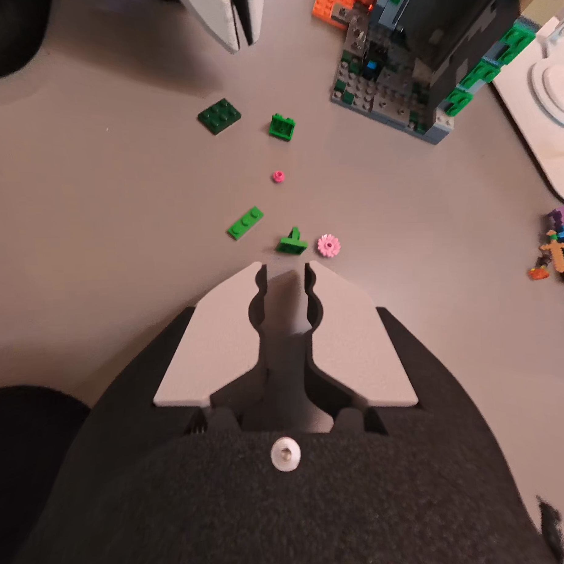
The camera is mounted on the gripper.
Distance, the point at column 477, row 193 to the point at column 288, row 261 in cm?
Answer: 17.6
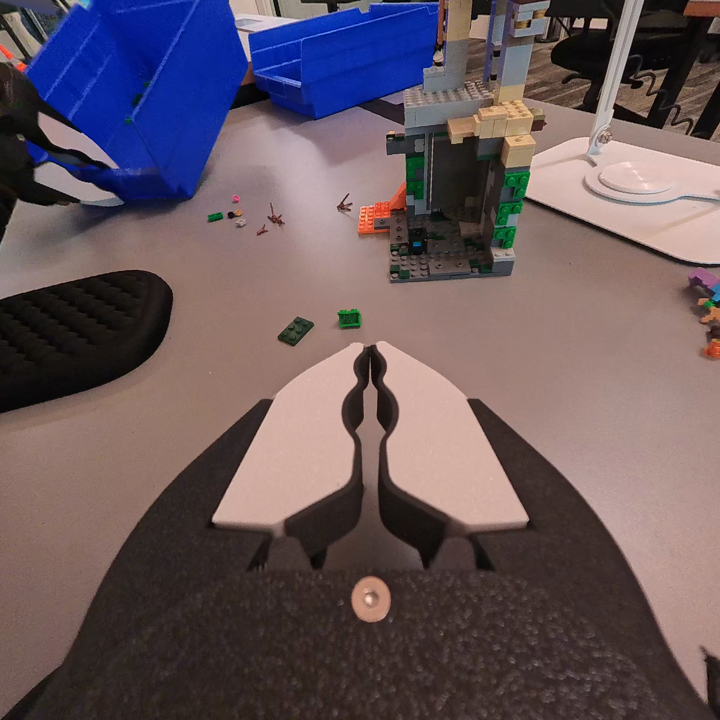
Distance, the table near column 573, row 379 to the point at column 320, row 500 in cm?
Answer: 18.7
